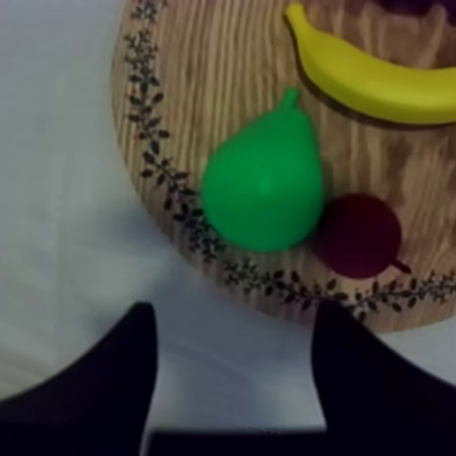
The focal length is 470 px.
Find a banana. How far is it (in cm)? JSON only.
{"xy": [416, 86], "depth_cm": 24.1}
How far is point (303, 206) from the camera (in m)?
0.26
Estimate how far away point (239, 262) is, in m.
0.31
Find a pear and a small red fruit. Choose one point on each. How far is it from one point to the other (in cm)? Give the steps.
Pear: pixel (263, 187), depth ≈ 24.9 cm
Small red fruit: pixel (357, 233), depth ≈ 26.0 cm
Gap in the image plane ≈ 6.0 cm
Depth gap = 26.0 − 24.9 = 1.1 cm
Distance = √(gap in the image plane² + depth gap²) = √(6.0² + 1.1²) = 6.1 cm
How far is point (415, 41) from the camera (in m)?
0.27
